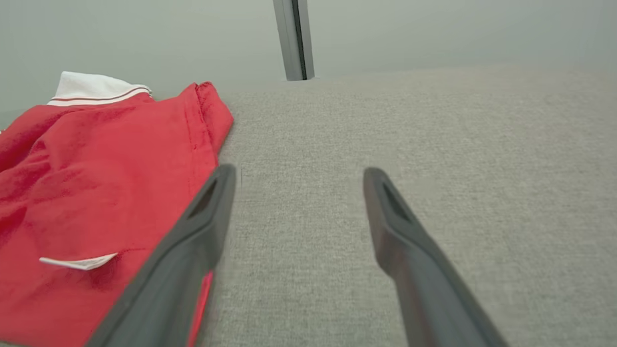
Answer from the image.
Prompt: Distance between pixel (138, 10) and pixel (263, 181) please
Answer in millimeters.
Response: Approx. 598 mm

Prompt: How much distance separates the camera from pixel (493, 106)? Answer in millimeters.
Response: Approx. 297 mm

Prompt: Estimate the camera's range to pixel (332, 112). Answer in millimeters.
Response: Approx. 317 mm

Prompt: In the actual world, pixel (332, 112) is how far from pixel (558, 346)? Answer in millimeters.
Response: Approx. 237 mm

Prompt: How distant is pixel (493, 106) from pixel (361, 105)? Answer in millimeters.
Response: Approx. 121 mm

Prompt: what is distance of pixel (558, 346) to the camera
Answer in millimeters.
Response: Approx. 143 mm

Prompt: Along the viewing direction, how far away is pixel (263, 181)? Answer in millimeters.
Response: Approx. 245 mm

